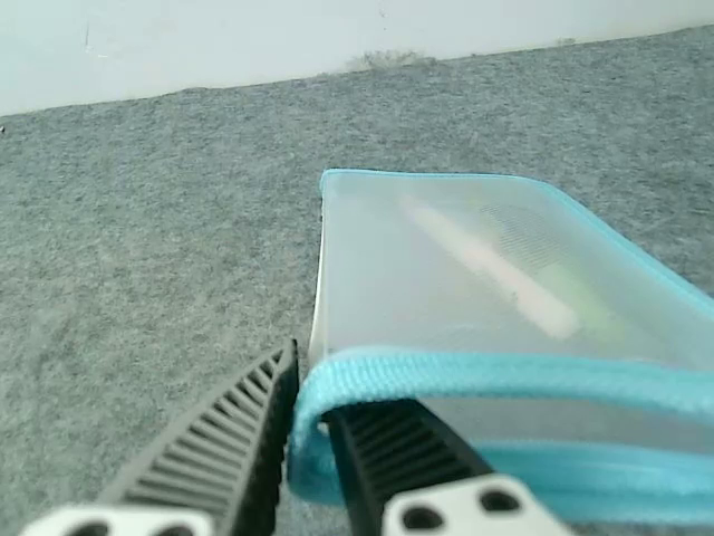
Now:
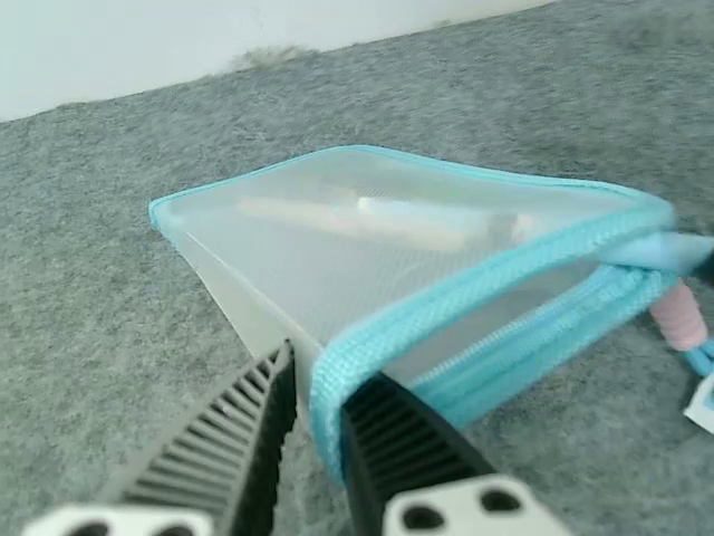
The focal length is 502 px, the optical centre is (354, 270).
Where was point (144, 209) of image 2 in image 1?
[257, 195]
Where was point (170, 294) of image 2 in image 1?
[276, 281]
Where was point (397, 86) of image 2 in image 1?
[515, 101]
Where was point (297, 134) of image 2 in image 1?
[409, 140]
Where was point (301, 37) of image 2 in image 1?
[420, 43]
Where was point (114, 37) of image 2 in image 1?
[243, 29]
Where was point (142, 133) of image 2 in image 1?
[259, 123]
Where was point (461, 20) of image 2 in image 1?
[586, 40]
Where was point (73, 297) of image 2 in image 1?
[186, 271]
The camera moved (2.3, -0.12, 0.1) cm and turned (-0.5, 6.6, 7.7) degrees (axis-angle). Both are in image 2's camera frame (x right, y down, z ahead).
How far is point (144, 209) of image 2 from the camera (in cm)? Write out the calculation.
Match in image 1: (257, 195)
Lens distortion: small
Without the rotation = (257, 195) rotated by (0.5, -6.6, -7.7) degrees = (185, 206)
Disparity in x = 185 − 144 = 41 px
Pixels from centre = 185 − 354 = -169 px
Depth = (focal length × move right − pixels from centre × move ahead) / disparity = (502 × 2.3 − (-169) × 0.1) / 41 = (1154.6 − (-16.9)) / 41 = 1171.5 / 41 = 28.6 cm
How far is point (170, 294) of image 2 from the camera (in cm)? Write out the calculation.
Match in image 1: (276, 281)
Lens distortion: small
Without the rotation = (276, 281) rotated by (0.5, -6.6, -7.7) degrees = (218, 291)
Disparity in x = 218 − 170 = 48 px
Pixels from centre = 218 − 354 = -136 px
Depth = (focal length × move right − pixels from centre × move ahead) / disparity = (502 × 2.3 − (-136) × 0.1) / 48 = (1154.6 − (-13.6)) / 48 = 1168.2 / 48 = 24.3 cm
